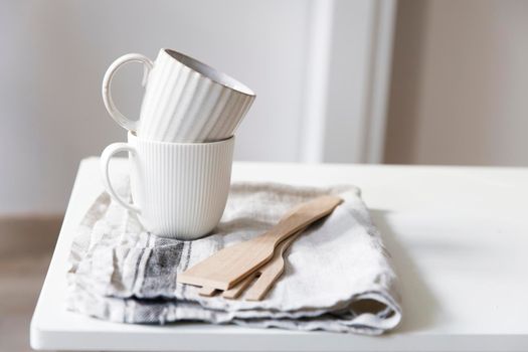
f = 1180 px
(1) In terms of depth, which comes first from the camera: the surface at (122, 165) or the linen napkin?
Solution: the linen napkin
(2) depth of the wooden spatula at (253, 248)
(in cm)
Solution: approximately 96 cm
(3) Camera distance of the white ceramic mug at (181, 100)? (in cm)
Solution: approximately 95 cm
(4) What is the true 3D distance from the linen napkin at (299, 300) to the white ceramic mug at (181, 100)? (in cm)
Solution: approximately 19 cm
